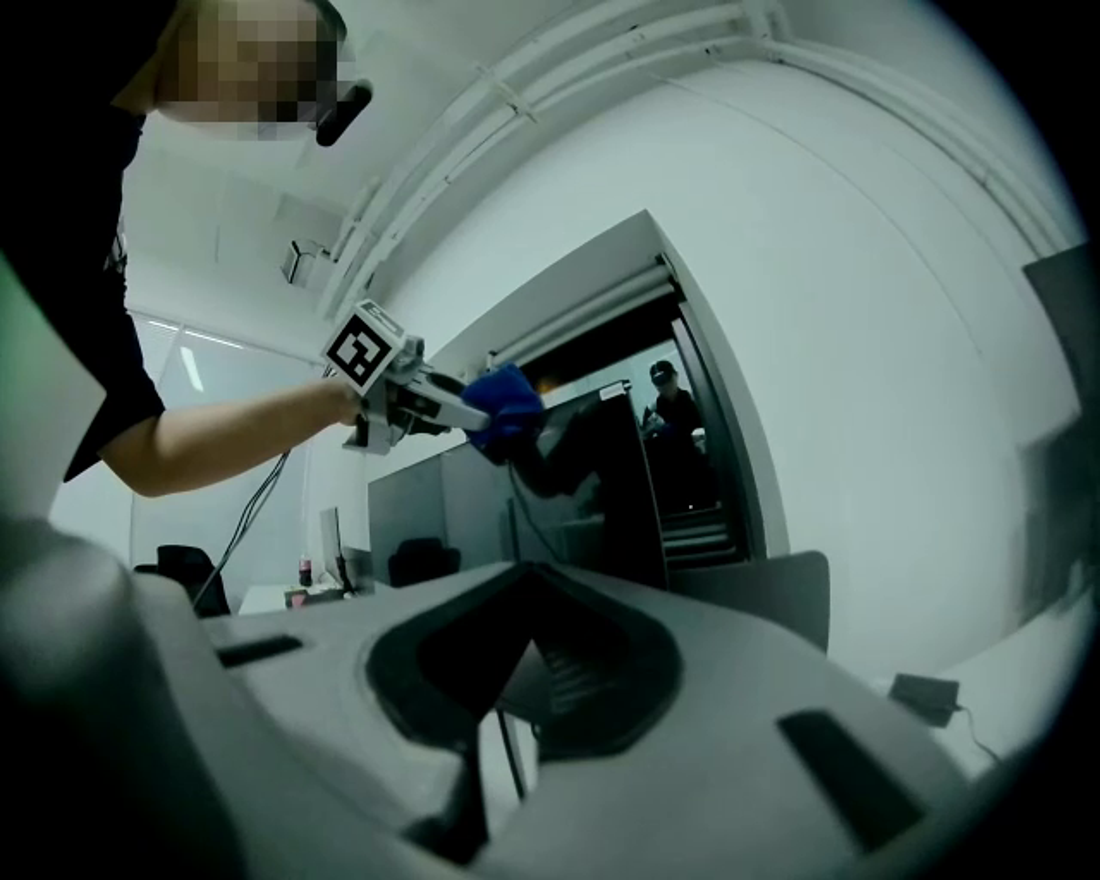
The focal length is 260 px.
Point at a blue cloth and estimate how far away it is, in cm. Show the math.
Location: (502, 392)
Edges: (477, 380), (522, 442)
Span in the image = sqrt((522 - 477)**2 + (442 - 380)**2) = 77 px
Real span ~ 8.3 cm
Distance from the camera = focal length * real span / span in the image = 260 * 8.3 / 77 = 28.0 cm
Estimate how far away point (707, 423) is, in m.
0.61
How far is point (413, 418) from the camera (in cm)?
28.8
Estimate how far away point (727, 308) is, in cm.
37.1
